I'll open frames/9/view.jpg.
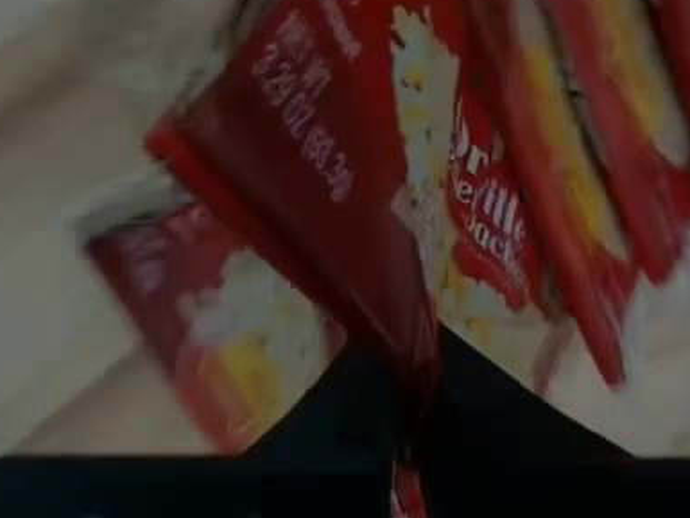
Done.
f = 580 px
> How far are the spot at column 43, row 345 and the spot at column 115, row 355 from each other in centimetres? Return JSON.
{"estimate_cm": 2.2}
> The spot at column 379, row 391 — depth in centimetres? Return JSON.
{"estimate_cm": 7.4}
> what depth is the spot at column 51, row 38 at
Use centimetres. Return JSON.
{"estimate_cm": 16.1}
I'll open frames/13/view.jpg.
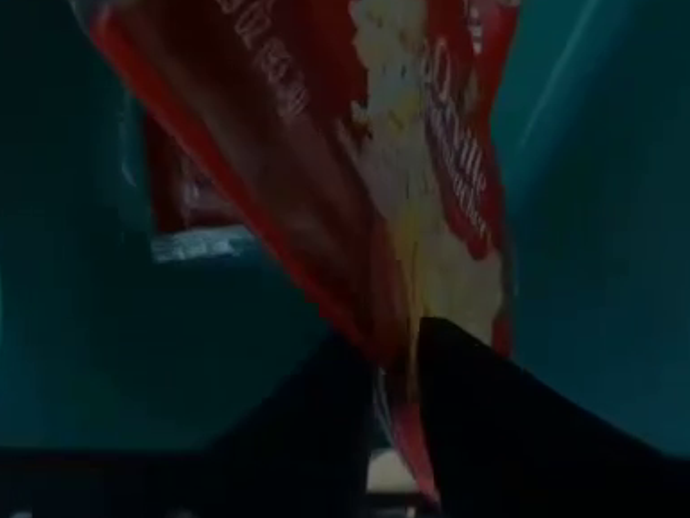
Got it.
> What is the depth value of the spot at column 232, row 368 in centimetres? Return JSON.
{"estimate_cm": 17.4}
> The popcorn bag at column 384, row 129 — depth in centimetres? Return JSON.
{"estimate_cm": 9.8}
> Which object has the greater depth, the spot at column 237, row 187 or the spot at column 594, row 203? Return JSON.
{"estimate": "spot at column 594, row 203"}
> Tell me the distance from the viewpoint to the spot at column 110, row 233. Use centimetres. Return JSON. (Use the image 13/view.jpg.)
{"estimate_cm": 16.6}
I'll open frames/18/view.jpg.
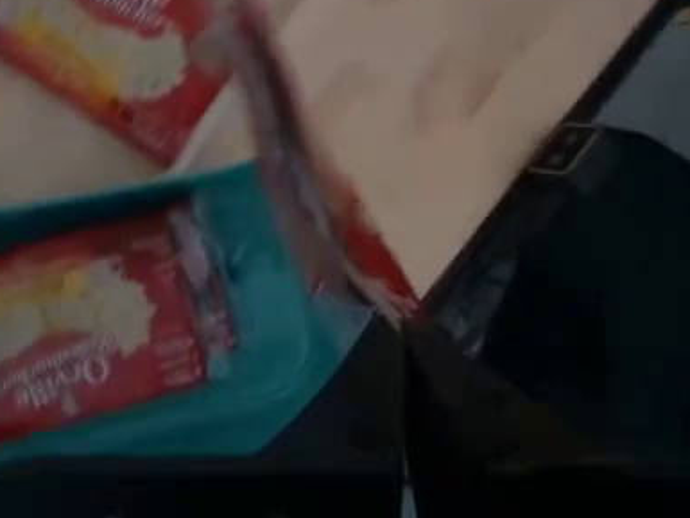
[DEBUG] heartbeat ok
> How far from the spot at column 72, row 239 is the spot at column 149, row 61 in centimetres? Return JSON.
{"estimate_cm": 11.3}
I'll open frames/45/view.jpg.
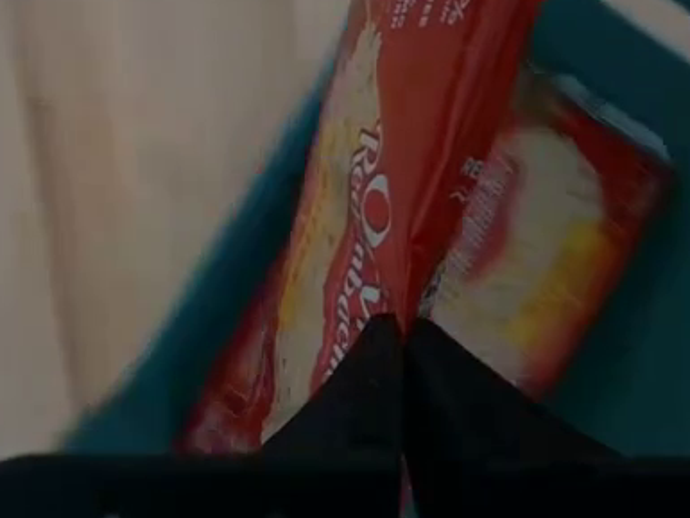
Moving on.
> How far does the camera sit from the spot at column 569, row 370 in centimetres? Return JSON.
{"estimate_cm": 27.2}
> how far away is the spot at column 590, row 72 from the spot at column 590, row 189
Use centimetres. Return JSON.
{"estimate_cm": 4.9}
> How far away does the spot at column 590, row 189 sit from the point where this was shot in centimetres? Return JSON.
{"estimate_cm": 24.7}
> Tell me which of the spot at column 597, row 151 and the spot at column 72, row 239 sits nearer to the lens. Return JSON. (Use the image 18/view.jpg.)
{"estimate": "spot at column 72, row 239"}
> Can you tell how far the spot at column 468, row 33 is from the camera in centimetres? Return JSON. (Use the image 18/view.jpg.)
{"estimate_cm": 40.2}
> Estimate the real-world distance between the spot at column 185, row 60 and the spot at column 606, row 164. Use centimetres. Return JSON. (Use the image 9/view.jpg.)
{"estimate_cm": 13.8}
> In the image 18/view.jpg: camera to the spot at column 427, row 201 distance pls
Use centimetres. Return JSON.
{"estimate_cm": 41.6}
